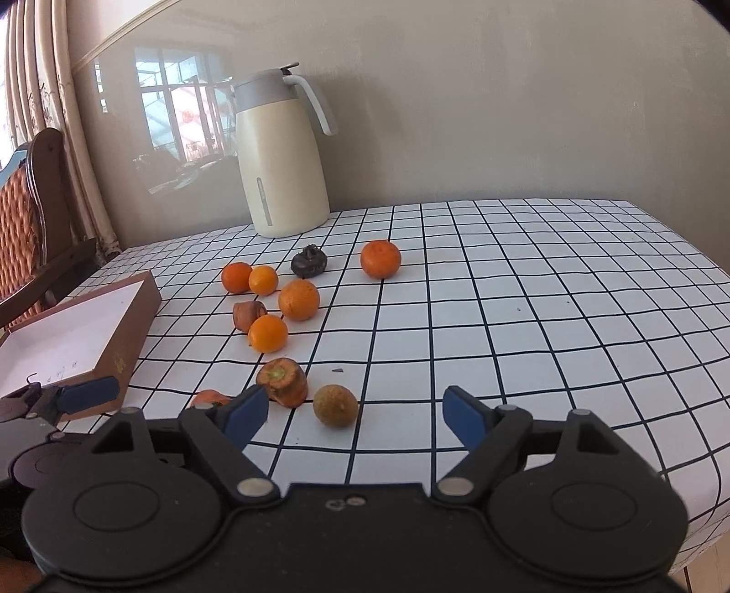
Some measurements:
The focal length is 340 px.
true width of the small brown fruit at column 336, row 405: 1.1 in
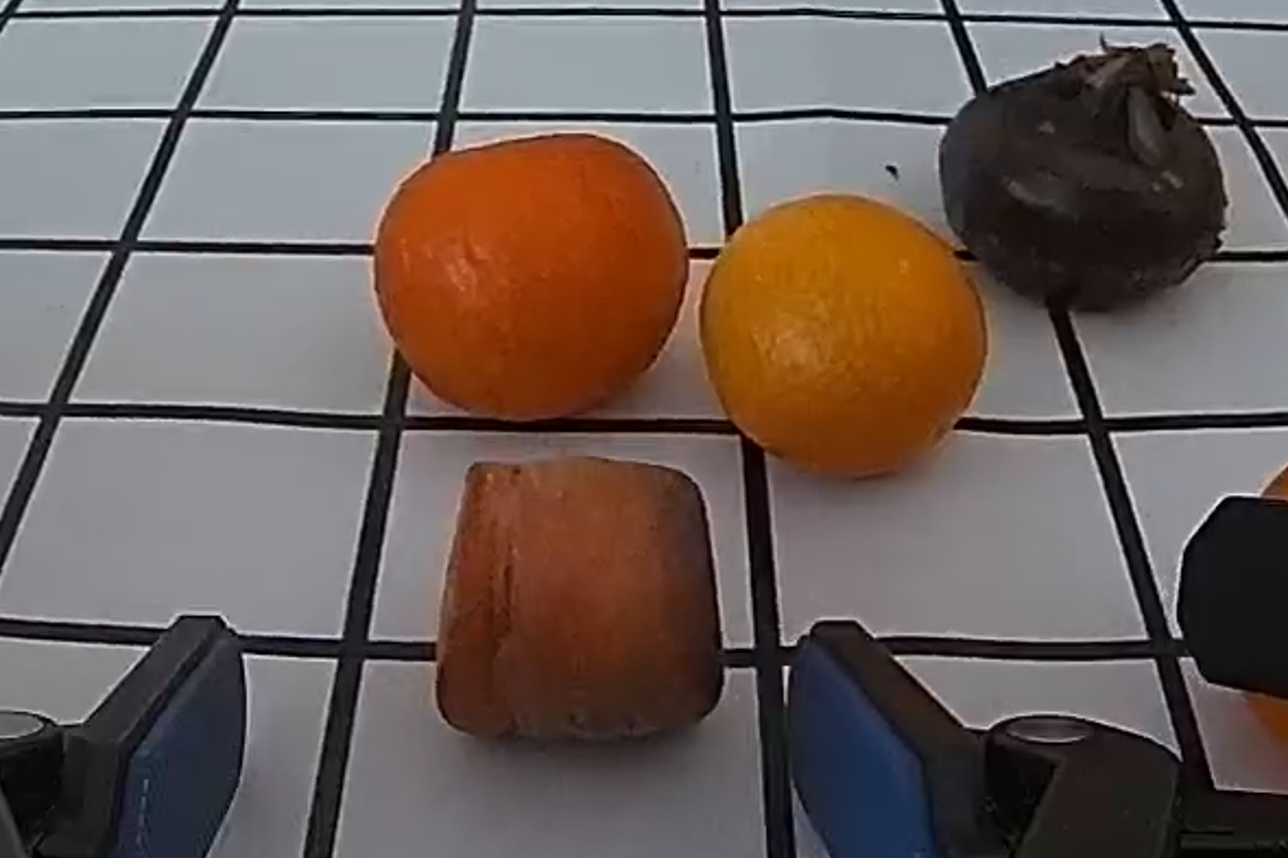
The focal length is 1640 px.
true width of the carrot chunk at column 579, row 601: 1.0 in
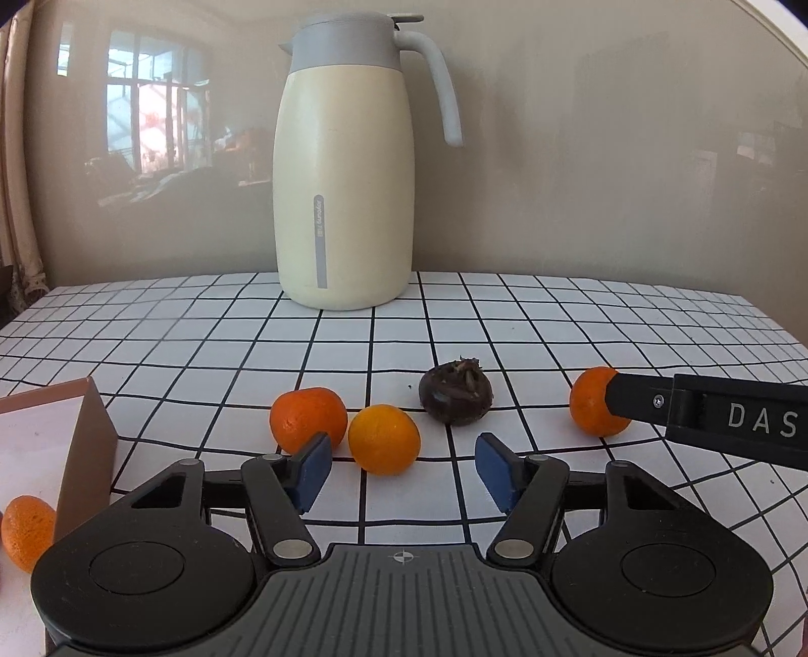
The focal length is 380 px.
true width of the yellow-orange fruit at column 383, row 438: 1.4 in
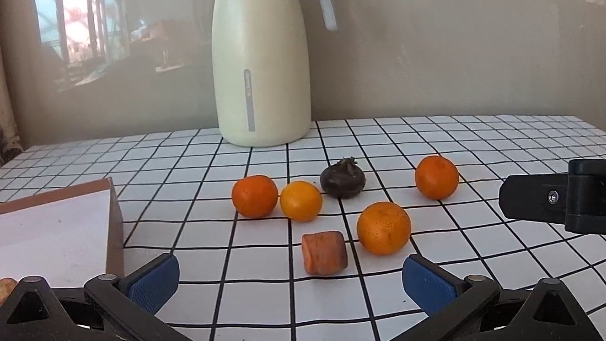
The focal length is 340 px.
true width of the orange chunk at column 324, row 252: 1.1 in
